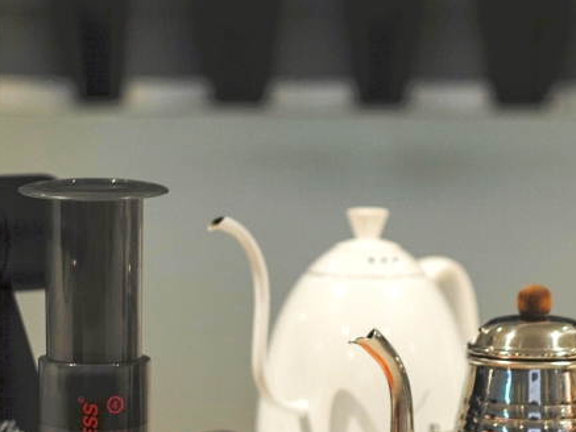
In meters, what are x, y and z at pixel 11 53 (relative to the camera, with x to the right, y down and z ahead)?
(-0.30, -0.18, 1.61)

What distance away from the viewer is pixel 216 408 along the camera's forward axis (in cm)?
176

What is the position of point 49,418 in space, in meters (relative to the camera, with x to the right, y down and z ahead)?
(-0.17, 0.14, 1.04)

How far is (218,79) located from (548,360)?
0.73 metres

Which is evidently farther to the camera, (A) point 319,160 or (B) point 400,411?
(A) point 319,160

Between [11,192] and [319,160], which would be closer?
[11,192]

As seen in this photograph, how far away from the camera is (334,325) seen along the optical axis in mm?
1260

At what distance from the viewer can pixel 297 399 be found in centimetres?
127

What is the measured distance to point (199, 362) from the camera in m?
1.76

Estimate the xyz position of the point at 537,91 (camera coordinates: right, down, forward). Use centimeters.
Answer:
(29, -14, 170)

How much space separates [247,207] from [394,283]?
0.48 metres

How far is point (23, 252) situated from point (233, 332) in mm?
531

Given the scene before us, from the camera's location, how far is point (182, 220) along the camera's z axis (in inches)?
68.5

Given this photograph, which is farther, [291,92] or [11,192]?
[291,92]

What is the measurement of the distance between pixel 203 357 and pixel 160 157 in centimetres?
24

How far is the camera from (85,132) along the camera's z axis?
5.58 feet

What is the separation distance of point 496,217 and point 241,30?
1.21ft

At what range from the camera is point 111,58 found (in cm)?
173

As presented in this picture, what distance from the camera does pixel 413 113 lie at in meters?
1.63

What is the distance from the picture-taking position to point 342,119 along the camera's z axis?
5.62 feet

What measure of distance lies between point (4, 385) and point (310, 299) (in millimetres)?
272
